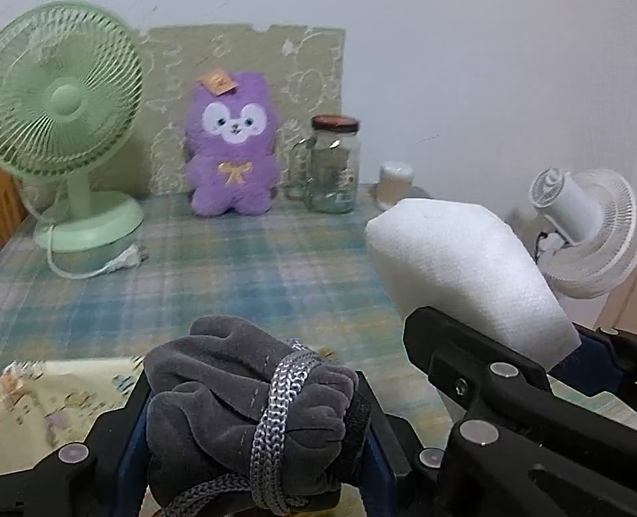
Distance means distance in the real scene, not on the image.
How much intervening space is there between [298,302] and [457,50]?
1.909 feet

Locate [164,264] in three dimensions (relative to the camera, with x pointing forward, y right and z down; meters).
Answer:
(0.473, -0.186, 0.007)

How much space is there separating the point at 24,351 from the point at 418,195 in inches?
26.21

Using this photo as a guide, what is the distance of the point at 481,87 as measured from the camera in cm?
72.6

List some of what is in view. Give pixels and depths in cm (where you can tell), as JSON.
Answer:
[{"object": "grey velvet pouch", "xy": [240, 418], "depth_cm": 8.8}, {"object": "glass jar", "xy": [336, 166]}, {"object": "white fan", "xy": [592, 232], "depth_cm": 71.1}, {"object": "plaid table", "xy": [233, 265], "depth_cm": 48.5}, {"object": "small white cup", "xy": [396, 182], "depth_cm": 63.8}, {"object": "purple plush toy", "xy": [233, 152], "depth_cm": 56.2}]

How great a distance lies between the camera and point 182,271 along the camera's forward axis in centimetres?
46.3

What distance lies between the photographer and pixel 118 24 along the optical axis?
37.0 cm

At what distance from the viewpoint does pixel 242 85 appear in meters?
0.579

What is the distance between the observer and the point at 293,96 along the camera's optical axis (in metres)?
0.644

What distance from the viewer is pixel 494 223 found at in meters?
0.115

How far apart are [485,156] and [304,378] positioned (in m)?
0.838

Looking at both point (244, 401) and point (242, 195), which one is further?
point (242, 195)

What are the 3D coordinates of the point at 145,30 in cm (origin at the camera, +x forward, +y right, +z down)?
(51.9, -25.2, -35.7)

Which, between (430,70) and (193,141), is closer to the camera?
(193,141)

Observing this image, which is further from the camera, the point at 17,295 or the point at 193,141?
the point at 193,141

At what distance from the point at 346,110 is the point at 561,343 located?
645mm

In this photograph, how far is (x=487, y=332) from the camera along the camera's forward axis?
0.351 feet

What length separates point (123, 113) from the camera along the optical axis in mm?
437
